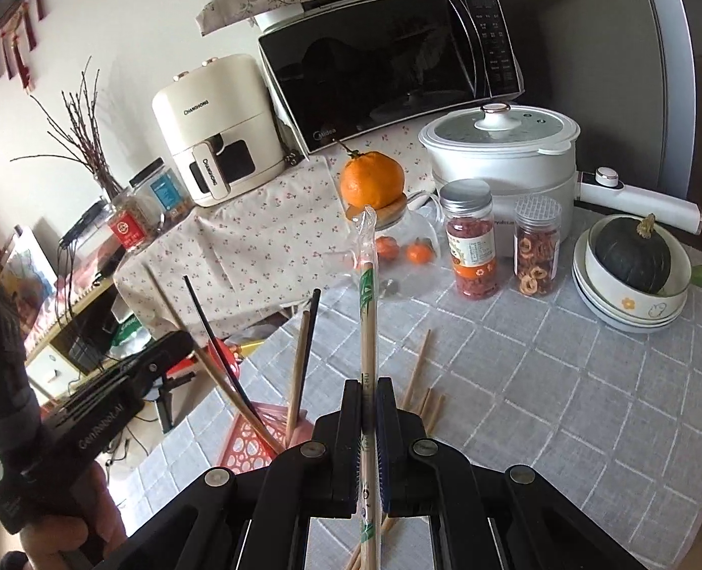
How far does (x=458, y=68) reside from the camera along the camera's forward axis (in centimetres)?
45.0

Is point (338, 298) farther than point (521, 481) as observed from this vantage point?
Yes

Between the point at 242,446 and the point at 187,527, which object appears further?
the point at 242,446

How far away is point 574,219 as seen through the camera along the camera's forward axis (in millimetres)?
418

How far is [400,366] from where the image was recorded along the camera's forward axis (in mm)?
351

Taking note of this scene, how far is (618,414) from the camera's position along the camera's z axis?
0.203 m

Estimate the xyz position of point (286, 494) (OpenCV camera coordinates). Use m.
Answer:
(-0.016, 0.049, 0.060)

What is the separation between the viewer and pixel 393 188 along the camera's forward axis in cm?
35.6

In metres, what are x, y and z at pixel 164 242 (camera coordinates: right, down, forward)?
(-0.413, -0.100, 0.597)

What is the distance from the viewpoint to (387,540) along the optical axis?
0.693 feet

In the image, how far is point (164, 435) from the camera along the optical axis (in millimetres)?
716

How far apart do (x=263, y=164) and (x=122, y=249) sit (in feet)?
1.454

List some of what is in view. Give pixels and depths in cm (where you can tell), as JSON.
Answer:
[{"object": "holder", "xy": [247, 443], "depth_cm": 25.4}, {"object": "clear wrapper", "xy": [367, 297]}, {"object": "dark squash", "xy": [630, 256], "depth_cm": 22.1}]

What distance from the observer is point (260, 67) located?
0.512 metres

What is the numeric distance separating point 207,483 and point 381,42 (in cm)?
58.2

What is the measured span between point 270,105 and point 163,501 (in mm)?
725

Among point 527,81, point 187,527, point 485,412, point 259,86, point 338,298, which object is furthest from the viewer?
point 527,81

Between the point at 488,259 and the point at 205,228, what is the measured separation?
54.5cm
